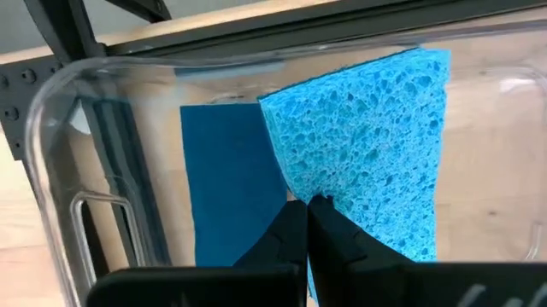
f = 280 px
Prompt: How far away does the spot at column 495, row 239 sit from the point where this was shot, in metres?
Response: 0.18 metres

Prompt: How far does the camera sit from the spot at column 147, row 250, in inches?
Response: 8 inches

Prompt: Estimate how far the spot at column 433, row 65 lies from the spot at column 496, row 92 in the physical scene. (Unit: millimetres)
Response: 102 millimetres

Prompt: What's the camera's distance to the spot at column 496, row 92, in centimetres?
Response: 16 centimetres

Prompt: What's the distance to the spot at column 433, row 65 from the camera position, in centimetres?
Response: 9 centimetres

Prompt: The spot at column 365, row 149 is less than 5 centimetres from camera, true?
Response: no

